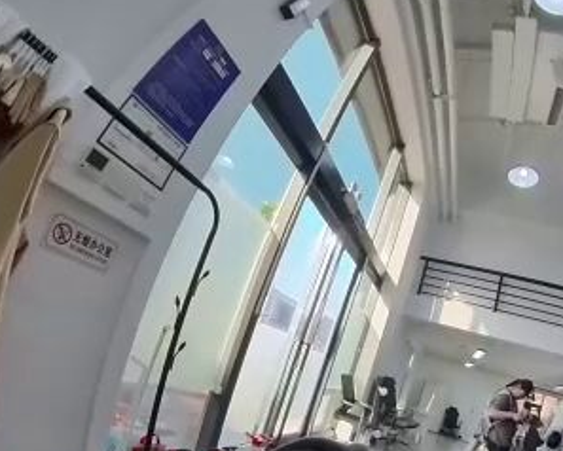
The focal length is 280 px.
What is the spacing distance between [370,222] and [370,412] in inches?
110.41

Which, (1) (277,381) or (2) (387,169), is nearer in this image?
(1) (277,381)

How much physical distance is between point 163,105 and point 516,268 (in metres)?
5.857

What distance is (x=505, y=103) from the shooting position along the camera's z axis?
3515 mm

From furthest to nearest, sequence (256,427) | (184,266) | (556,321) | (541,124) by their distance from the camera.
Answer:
(541,124) → (556,321) → (256,427) → (184,266)

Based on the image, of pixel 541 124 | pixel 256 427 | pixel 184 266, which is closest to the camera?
pixel 184 266

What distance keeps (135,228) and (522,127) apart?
5.853m

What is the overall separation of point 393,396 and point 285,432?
2.305m

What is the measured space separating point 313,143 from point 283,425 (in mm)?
2642

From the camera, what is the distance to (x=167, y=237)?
120.2 centimetres

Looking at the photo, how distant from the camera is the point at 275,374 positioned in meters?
2.390

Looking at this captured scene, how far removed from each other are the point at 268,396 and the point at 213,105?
90.23 inches

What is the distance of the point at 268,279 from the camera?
2131 millimetres

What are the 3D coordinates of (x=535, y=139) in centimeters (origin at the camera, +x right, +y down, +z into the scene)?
(436.3, -195.2, 412.6)

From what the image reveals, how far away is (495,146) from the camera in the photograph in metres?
4.609

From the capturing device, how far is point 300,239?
2601mm

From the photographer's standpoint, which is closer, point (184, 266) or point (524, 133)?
point (184, 266)

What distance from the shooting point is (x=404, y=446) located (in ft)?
11.379

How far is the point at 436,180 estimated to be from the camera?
4.990 metres

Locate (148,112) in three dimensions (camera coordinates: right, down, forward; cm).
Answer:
(-49.2, -43.0, 110.1)

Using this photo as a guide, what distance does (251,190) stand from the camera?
210.8cm

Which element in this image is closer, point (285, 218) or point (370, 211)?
point (285, 218)

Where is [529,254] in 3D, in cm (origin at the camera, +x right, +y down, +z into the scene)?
(469.7, 23.7, 428.0)
